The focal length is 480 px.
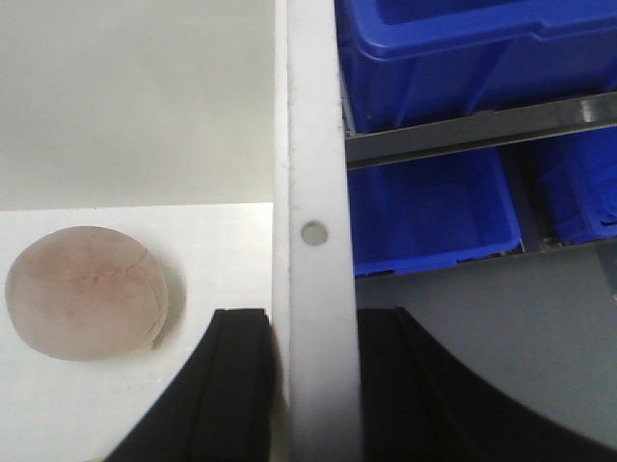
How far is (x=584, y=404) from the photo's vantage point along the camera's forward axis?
3.373 feet

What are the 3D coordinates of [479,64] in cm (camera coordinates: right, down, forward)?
(12.9, -11.4, 36.6)

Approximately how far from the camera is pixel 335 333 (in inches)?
3.55

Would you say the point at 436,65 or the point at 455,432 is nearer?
the point at 455,432

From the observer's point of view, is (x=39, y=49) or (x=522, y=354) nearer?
(x=39, y=49)

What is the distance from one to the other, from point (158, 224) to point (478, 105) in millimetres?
309

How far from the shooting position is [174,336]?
0.319 m

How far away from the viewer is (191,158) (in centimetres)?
29.4

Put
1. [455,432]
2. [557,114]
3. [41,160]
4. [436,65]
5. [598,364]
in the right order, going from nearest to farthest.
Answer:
1. [455,432]
2. [41,160]
3. [436,65]
4. [557,114]
5. [598,364]

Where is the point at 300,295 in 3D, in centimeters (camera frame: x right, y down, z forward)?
(-0.2, 1.6, 9.3)

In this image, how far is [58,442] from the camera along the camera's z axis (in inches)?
12.20

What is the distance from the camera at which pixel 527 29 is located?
1.059ft

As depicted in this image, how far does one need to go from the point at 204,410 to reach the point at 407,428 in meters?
0.032

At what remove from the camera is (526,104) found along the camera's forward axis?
0.466 m

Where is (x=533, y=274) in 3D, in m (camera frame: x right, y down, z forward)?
(0.524, 0.145, 1.125)

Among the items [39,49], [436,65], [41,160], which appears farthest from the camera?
[436,65]

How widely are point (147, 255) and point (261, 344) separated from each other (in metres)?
0.219

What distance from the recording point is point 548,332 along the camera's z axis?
1.079 metres

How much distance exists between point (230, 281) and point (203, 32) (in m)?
0.179

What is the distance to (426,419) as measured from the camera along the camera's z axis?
7.4cm

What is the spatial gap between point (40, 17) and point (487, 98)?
0.365m

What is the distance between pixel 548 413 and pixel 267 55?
3.582 ft

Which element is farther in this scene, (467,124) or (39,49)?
(467,124)
